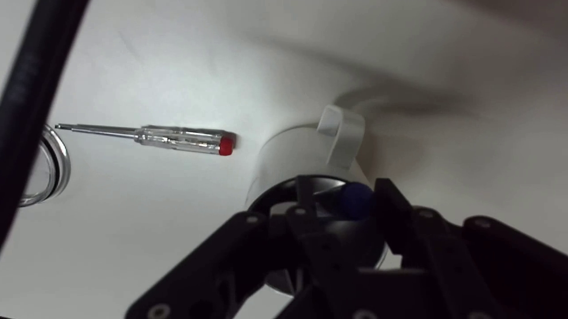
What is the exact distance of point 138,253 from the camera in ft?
0.993

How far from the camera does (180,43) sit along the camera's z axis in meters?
0.236

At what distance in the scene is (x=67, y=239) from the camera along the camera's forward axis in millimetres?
298

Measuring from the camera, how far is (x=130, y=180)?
0.276 m

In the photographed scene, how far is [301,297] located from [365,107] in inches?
7.55

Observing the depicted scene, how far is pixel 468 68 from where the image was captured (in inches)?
9.51

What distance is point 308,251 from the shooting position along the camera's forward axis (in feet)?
0.311

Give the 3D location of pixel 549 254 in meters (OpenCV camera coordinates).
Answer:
(0.083, 0.030, 0.102)

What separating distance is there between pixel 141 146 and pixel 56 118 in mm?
67

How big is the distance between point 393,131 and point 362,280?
0.642 ft

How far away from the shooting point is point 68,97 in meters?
0.251

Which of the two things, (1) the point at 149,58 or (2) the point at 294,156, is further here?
(1) the point at 149,58

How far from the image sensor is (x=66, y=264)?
308 mm

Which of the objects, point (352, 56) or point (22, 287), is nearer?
point (352, 56)

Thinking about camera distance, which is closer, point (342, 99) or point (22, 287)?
point (342, 99)

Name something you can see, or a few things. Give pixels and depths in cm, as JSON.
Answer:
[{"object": "blue marker", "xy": [356, 202], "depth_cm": 16.5}, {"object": "white mug", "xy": [292, 152], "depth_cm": 20.8}]

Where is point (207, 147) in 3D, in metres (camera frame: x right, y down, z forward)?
(-0.059, -0.009, 0.254)

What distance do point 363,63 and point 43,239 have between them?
1.040 feet
